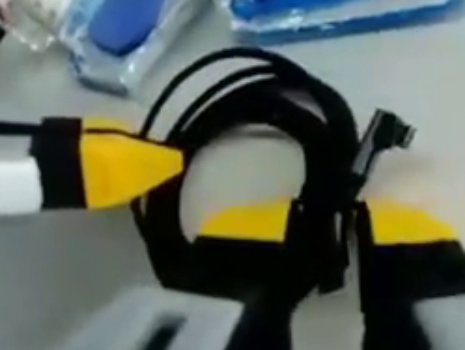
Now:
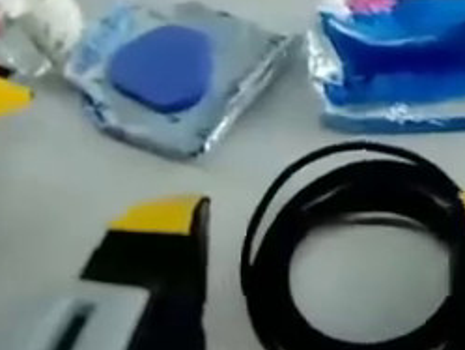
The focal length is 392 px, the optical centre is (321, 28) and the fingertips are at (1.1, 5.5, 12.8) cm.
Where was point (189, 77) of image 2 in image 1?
[141, 20]
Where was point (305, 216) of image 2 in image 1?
[193, 131]
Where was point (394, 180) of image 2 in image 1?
[267, 88]
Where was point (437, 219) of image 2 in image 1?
[306, 130]
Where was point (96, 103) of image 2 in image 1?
[76, 59]
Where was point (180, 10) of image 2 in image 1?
out of view
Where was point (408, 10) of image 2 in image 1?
out of view
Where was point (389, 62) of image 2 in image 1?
out of view
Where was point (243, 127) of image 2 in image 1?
[174, 57]
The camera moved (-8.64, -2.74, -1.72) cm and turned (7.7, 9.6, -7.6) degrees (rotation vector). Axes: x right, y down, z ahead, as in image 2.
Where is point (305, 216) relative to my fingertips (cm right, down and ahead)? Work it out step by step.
Same point in image 1: (193, 131)
Lens distortion: noticeable, but triangulation still works here
Corrected for the turn = (193, 131) rotated by (-7.7, -9.6, 7.6) degrees = (89, 175)
Shift in x = 89 - 305 = -216 px
Pixels from centre = 89 - 321 = -232 px
Depth = (focal length * move right - pixels from centre * move ahead) / shift = (392 * (-8.64) - (-232) * (-1.72)) / (-216) = (-3386.88 - 399.04) / (-216) = -3785.92 / (-216) = 17.5 cm
Right of the camera ≈ -0.8 cm
Down from the camera ≈ 9.1 cm
From the fingertips = (right, down, depth) - fingertips = (-0.8, 9.1, 17.5) - (1.1, 5.5, 12.8) = (-1.9, 3.6, 4.7) cm
Between the fingers? no
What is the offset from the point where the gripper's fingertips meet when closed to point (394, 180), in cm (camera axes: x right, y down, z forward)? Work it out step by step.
Same point in image 1: (267, 88)
Lens distortion: noticeable, but triangulation still works here
Corrected for the turn = (267, 88) rotated by (-7.7, -9.6, 7.6) degrees = (183, 134)
Shift in x = 183 - 394 = -211 px
Pixels from centre = 183 - 321 = -138 px
Depth = (focal length * move right - pixels from centre * move ahead) / shift = (392 * (-8.64) - (-138) * (-1.72)) / (-211) = (-3386.88 - 237.36) / (-211) = -3624.24 / (-211) = 17.2 cm
Right of the camera ≈ 3.5 cm
Down from the camera ≈ 7.2 cm
From the fingertips = (right, down, depth) - fingertips = (3.5, 7.2, 17.2) - (1.1, 5.5, 12.8) = (2.4, 1.7, 4.4) cm
Between the fingers? no
